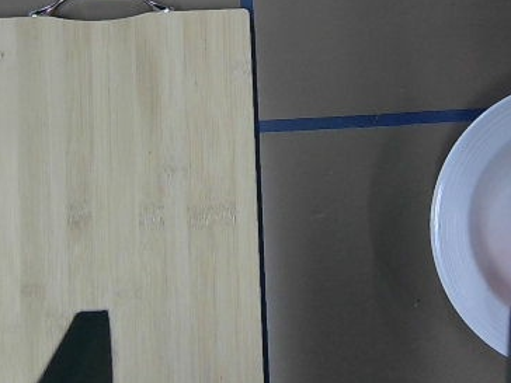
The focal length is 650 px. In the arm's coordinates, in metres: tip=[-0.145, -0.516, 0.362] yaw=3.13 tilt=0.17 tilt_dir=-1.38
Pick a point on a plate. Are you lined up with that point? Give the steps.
Plate: at (459, 223)
Going straight down, the gripper lands at: (282, 193)
Offset right in the image ≈ 0.136 m
Offset up in the image ≈ -0.024 m
Image right, in the arm's axes = (cos(yaw), sin(yaw)) = (cos(3.13), sin(3.13)) = (-1.000, 0.012)
Image up, in the arm's axes = (-sin(yaw), cos(yaw)) = (-0.012, -1.000)
Move = offset right × image right + offset up × image up = 0.136 × (-1.000, 0.012) + (-0.024) × (-0.012, -1.000) = (-0.136, 0.026) m
Target = tip + move = (-0.145, -0.516) + (-0.136, 0.026) = (-0.281, -0.490) m
Length of the move = √((-0.136)² + 0.026²) = 0.138 m
Lined up (within 0.02 m)? 0.138 ≥ 0.02, so no
